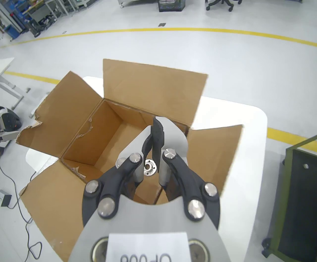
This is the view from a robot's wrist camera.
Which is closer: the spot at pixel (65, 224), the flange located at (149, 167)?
The spot at pixel (65, 224)

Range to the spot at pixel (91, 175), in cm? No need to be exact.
35 cm

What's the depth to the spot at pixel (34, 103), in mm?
1722 mm

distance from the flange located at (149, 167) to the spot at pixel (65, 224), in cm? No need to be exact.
26 cm

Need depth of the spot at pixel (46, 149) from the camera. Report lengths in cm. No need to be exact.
30 cm

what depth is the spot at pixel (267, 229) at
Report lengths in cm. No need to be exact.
65 cm

